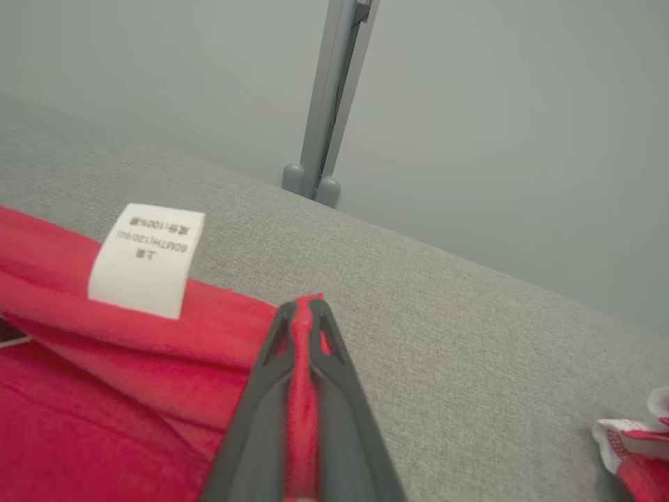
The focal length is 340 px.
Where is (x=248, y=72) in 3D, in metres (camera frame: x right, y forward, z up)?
(-0.141, 0.565, 0.290)

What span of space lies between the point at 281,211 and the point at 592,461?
0.829ft

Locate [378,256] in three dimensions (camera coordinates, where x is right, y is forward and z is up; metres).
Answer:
(0.033, 0.272, -0.004)

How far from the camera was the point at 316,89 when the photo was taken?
553mm

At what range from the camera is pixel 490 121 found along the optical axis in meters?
0.509

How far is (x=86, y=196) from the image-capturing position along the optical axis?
0.744ft

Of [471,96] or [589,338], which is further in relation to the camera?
[471,96]

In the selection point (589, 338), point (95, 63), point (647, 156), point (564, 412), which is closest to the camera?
point (564, 412)

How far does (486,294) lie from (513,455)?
0.127 meters

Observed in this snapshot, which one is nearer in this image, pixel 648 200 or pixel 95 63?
pixel 648 200

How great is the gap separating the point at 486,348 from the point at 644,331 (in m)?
0.178

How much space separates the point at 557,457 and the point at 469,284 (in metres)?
0.130

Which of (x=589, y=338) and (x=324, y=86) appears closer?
(x=589, y=338)

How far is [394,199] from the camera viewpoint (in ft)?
1.984

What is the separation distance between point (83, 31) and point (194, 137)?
0.271 metres

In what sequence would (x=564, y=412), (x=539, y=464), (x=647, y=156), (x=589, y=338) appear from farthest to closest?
1. (x=647, y=156)
2. (x=589, y=338)
3. (x=564, y=412)
4. (x=539, y=464)

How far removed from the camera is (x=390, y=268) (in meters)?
0.263

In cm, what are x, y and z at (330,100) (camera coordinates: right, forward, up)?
(-0.9, 56.2, 23.6)

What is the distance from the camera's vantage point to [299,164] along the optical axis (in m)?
0.625

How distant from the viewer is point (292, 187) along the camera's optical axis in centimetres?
63.3

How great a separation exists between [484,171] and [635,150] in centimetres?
17.6

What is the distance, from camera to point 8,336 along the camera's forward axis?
0.120 metres

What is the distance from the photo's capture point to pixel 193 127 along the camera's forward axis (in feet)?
2.108
